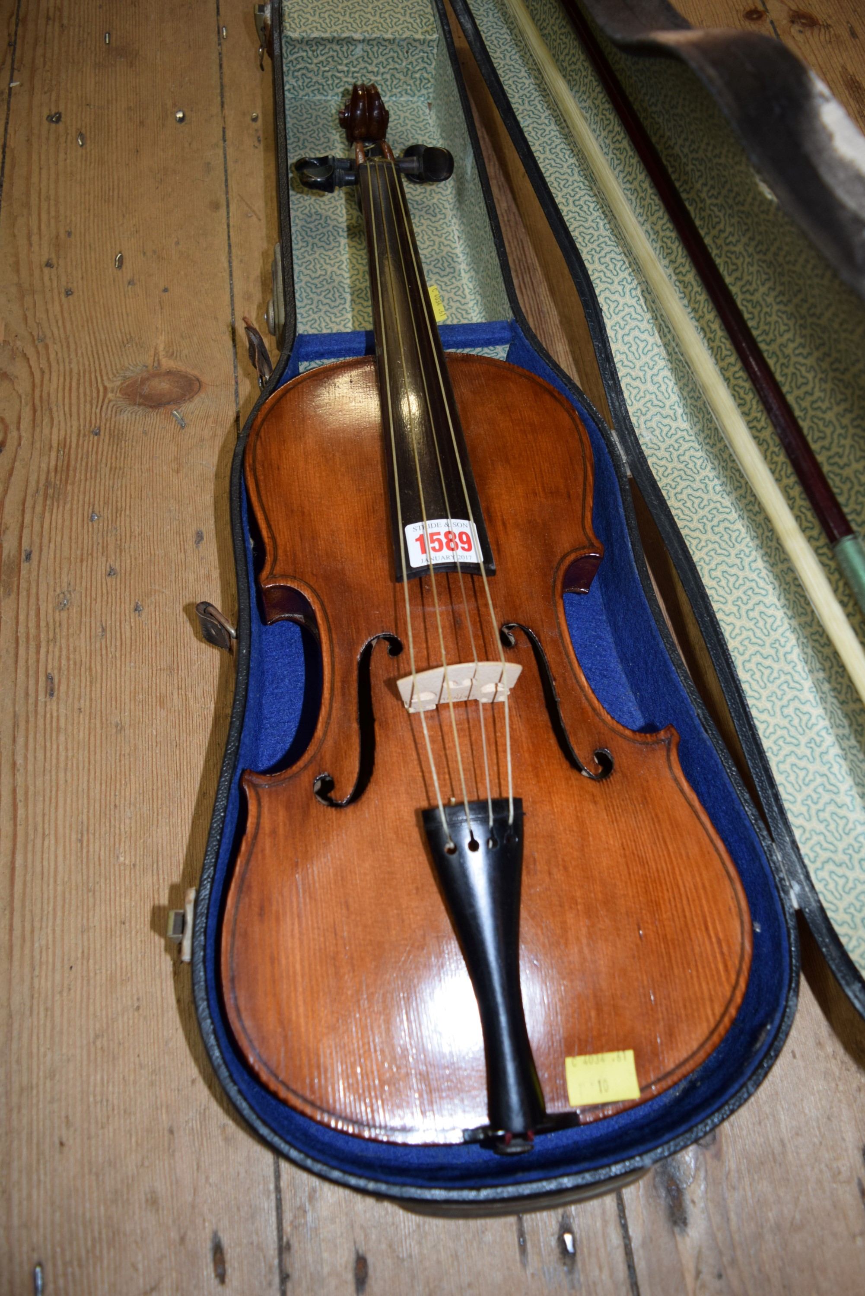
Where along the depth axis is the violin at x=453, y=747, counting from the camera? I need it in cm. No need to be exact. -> 46 cm
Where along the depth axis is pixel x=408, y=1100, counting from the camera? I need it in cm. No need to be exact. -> 40 cm
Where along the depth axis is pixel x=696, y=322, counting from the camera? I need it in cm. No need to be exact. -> 59 cm
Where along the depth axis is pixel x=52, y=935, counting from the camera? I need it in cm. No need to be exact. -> 56 cm
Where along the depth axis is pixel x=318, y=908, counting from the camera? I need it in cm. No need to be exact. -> 42 cm
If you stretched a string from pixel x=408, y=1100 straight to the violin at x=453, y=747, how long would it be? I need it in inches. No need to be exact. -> 6 in
